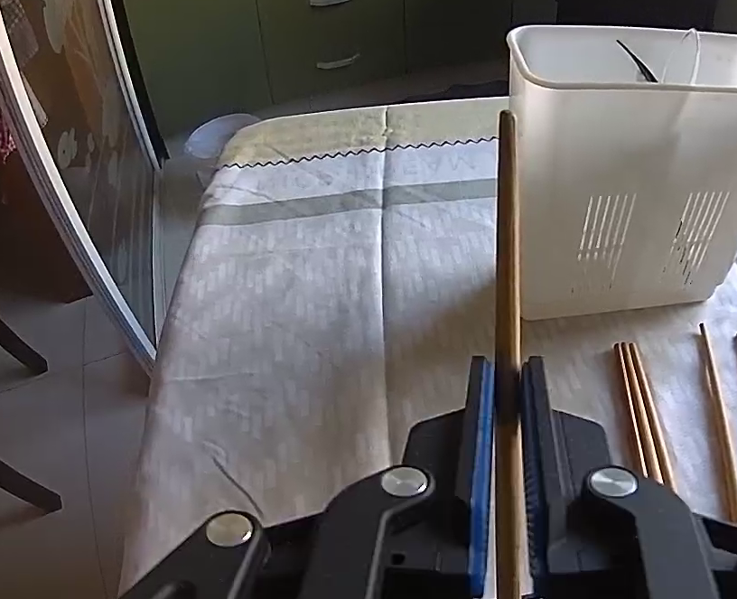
- distance from camera to the point at (135,512): 10.6 in
- the point at (172,116) depth estimate: 65.9 in
- closer to viewer the point at (736,8) vs the point at (185,107): the point at (736,8)
- the point at (310,403) observed depth: 11.9 in
- spatial distance the point at (310,403) to the point at (185,107): 63.8 in
- depth of the point at (665,224): 9.9 in
- the point at (311,34) depth (from camera): 63.4 in
